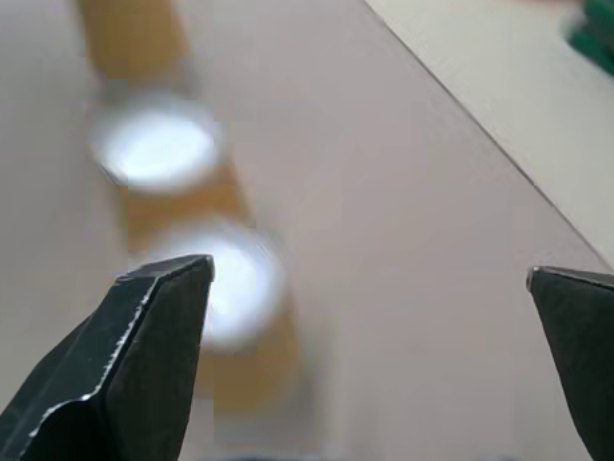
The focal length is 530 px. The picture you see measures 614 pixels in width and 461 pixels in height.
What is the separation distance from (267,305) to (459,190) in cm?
18.3

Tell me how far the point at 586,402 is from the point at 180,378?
2.52 inches

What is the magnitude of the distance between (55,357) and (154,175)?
0.529ft

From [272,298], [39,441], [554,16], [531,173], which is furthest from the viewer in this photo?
[554,16]

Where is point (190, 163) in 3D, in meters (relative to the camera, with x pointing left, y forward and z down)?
(0.048, 0.223, -0.028)

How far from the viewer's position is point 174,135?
0.23 meters

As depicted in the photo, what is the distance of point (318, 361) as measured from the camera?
0.26m

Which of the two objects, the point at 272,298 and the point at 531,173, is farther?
the point at 531,173

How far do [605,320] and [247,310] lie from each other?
0.12m

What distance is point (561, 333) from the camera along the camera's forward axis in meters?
0.09

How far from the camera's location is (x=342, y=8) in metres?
0.44

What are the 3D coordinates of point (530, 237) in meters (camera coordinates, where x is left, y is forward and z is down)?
(-0.130, 0.300, 0.004)

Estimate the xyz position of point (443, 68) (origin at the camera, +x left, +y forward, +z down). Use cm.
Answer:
(-10.3, 39.3, -12.1)

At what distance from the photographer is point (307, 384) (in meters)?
0.25

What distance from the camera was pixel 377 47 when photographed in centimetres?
40.9

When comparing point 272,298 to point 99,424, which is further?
point 272,298

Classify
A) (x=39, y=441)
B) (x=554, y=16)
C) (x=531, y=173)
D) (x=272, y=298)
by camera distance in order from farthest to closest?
(x=554, y=16) → (x=531, y=173) → (x=272, y=298) → (x=39, y=441)

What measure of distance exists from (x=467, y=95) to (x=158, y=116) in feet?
0.76

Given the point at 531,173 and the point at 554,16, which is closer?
the point at 531,173

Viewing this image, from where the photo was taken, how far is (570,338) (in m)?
0.09

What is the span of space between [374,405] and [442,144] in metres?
0.18

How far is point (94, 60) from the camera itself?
1.104 feet

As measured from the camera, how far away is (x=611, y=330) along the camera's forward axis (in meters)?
0.07
